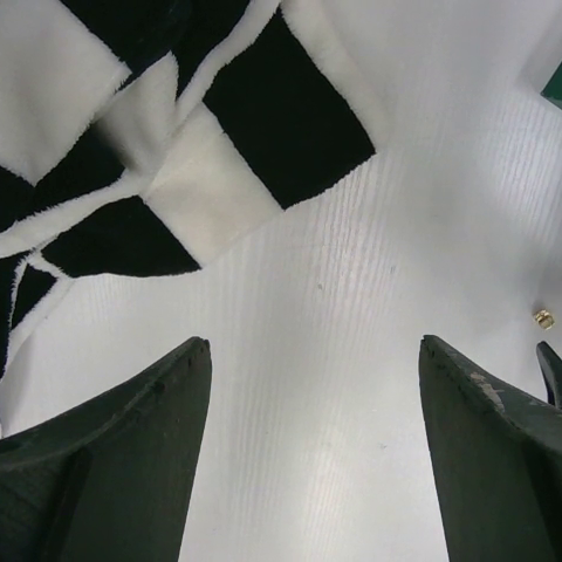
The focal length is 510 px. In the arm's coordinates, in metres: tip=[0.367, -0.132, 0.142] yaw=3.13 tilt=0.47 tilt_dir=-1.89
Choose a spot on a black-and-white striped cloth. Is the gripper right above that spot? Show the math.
Black-and-white striped cloth: pixel (64, 139)
Going straight down, the gripper lands at: (276, 214)
Offset right in the picture ≈ -0.074 m
Offset up in the picture ≈ 0.054 m
Picture right, in the arm's axes = (cos(yaw), sin(yaw)) = (cos(3.13), sin(3.13)) = (-1.000, 0.012)
Picture up, in the arm's axes = (-sin(yaw), cos(yaw)) = (-0.012, -1.000)
Move = offset right · picture right + offset up · picture up = -0.074 · (-1.000, 0.012) + 0.054 · (-0.012, -1.000) = (0.073, -0.055) m
Target = tip + move = (0.367, -0.132) + (0.073, -0.055) = (0.440, -0.187) m
Distance to move = √(0.073² + (-0.055)²) = 0.091 m
Lined up (within 0.02 m)? 0.091 ≥ 0.02, so no
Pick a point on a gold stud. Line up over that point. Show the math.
Gold stud: pixel (543, 316)
Going straight down, the gripper lands at: (276, 214)
Offset right in the picture ≈ 0.169 m
Offset up in the picture ≈ -0.077 m
Picture right, in the arm's axes = (cos(yaw), sin(yaw)) = (cos(3.13), sin(3.13)) = (-1.000, 0.012)
Picture up, in the arm's axes = (-sin(yaw), cos(yaw)) = (-0.012, -1.000)
Move = offset right · picture right + offset up · picture up = 0.169 · (-1.000, 0.012) + (-0.077) · (-0.012, -1.000) = (-0.168, 0.079) m
Target = tip + move = (0.367, -0.132) + (-0.168, 0.079) = (0.199, -0.053) m
Distance to move = √((-0.168)² + 0.079²) = 0.186 m
Already lined up (within 0.02 m)? 0.186 ≥ 0.02, so no
